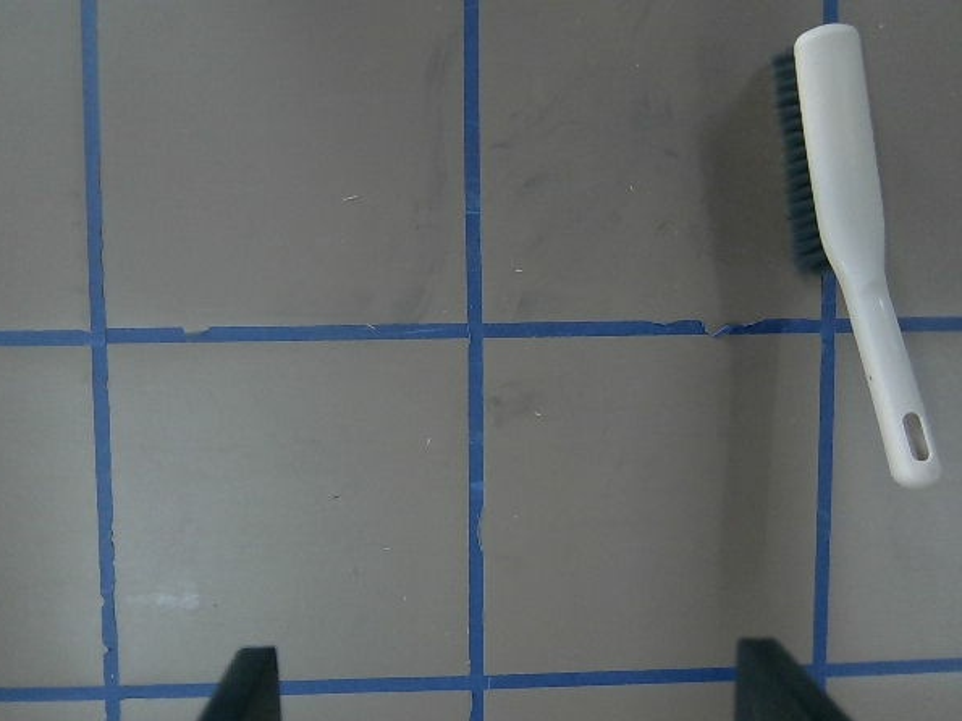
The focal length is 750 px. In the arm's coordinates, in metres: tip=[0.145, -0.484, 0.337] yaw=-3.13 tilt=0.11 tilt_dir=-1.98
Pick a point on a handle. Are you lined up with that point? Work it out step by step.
Handle: pixel (914, 459)
Going straight down, the gripper lands at: (448, 477)
Gap right in the image: about 0.259 m
Gap up in the image: about 0.012 m
Image right, in the arm's axes = (cos(yaw), sin(yaw)) = (cos(-3.13), sin(-3.13)) = (-1.000, -0.012)
Image up, in the arm's axes = (-sin(yaw), cos(yaw)) = (0.012, -1.000)
Move = gap right * image right + gap up * image up = 0.259 * (-1.000, -0.012) + 0.012 * (0.012, -1.000) = (-0.259, -0.015) m
Target = tip + move = (0.145, -0.484) + (-0.259, -0.015) = (-0.114, -0.499) m
Length of the move = sqrt((-0.259)^2 + (-0.015)^2) = 0.259 m
Lined up (within 0.02 m)? 0.259 >= 0.02, so no
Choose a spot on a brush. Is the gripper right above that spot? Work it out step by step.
Brush: pixel (820, 80)
Going straight down, the gripper lands at: (448, 477)
Gap right in the image: about 0.221 m
Gap up in the image: about 0.233 m
Image right, in the arm's axes = (cos(yaw), sin(yaw)) = (cos(-3.13), sin(-3.13)) = (-1.000, -0.012)
Image up, in the arm's axes = (-sin(yaw), cos(yaw)) = (0.012, -1.000)
Move = gap right * image right + gap up * image up = 0.221 * (-1.000, -0.012) + 0.233 * (0.012, -1.000) = (-0.218, -0.236) m
Target = tip + move = (0.145, -0.484) + (-0.218, -0.236) = (-0.073, -0.720) m
Length of the move = sqrt((-0.218)^2 + (-0.236)^2) = 0.321 m
Lined up (within 0.02 m)? 0.321 >= 0.02, so no
